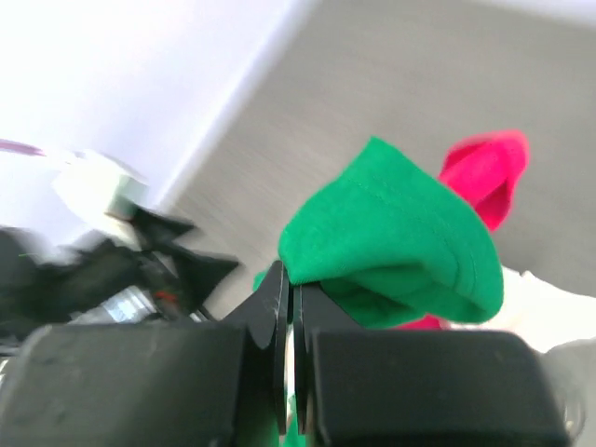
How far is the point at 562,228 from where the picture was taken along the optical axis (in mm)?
446

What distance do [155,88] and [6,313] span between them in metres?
0.52

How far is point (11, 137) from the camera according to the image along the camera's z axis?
545 mm

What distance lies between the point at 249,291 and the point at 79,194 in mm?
354

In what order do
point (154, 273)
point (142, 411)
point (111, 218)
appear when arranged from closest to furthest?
point (142, 411) → point (111, 218) → point (154, 273)

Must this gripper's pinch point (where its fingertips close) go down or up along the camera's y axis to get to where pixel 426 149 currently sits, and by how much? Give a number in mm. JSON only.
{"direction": "up", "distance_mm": 127}

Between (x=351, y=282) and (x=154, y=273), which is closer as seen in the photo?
(x=351, y=282)

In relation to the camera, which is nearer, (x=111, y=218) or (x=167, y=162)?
(x=111, y=218)

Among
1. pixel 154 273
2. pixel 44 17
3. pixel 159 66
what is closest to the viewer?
pixel 154 273

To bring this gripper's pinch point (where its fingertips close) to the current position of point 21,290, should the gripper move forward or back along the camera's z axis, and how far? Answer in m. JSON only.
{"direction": "forward", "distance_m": 0.102}

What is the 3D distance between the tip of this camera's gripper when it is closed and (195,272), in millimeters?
224

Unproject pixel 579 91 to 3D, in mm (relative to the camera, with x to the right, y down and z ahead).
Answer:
(367, -172, 473)

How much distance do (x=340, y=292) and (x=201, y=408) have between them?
0.11 metres

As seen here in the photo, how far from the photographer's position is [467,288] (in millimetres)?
145

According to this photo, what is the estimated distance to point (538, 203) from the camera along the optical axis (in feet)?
1.52

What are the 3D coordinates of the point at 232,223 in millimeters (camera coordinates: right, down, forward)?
(-119, 2, 646)

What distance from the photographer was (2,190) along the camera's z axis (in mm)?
576

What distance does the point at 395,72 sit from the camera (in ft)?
1.93

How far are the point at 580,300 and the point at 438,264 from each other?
403mm

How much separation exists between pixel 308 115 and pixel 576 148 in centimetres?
39.1

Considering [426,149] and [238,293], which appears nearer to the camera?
[426,149]

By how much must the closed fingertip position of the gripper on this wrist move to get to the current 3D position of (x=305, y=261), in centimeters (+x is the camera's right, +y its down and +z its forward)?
(0.5, -0.6, -3.4)

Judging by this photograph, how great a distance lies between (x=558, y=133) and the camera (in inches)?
18.56

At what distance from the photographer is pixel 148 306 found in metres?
0.34

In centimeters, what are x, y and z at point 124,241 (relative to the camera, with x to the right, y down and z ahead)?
(-15.1, 1.6, 31.3)

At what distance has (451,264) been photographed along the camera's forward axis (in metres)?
0.14

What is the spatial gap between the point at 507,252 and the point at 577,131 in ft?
0.59
